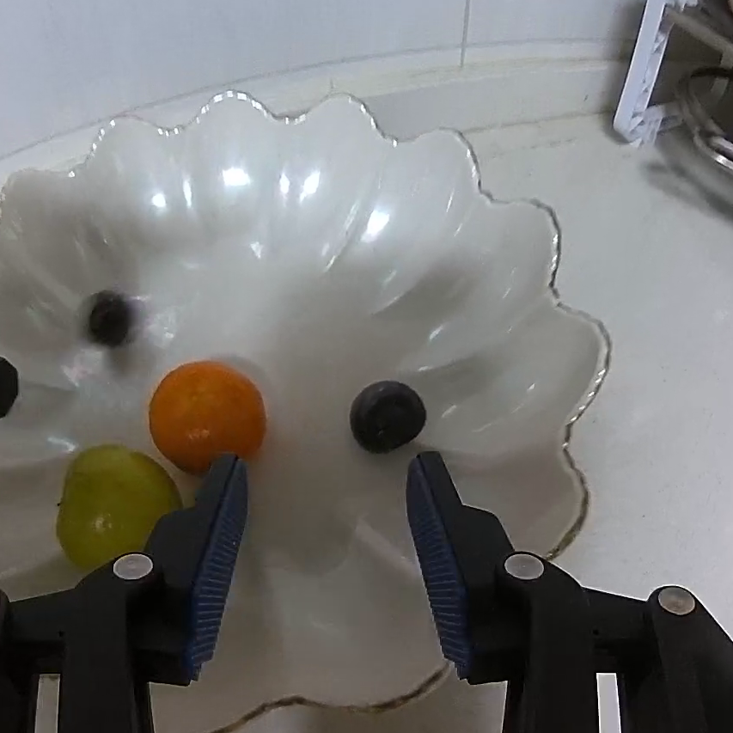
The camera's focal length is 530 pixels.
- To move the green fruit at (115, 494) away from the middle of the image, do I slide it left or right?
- Left.
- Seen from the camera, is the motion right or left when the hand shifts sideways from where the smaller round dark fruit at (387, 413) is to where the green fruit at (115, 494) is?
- Left.
